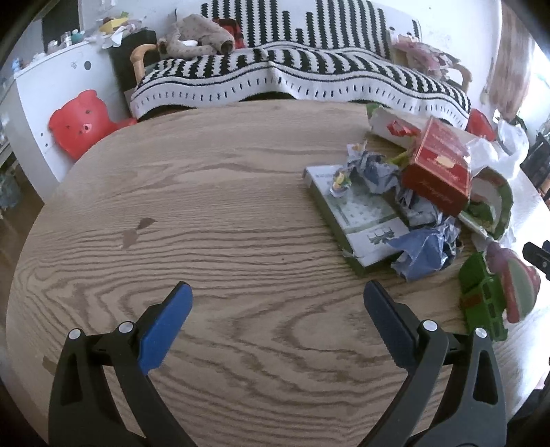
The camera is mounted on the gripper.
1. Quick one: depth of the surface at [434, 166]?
12.1 centimeters
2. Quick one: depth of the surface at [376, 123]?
22.9 centimeters
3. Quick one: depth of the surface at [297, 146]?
23.6 centimeters
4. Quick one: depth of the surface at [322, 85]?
65.4 centimeters
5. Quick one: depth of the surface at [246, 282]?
13.7 centimeters
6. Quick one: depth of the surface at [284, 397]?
9.0 centimeters
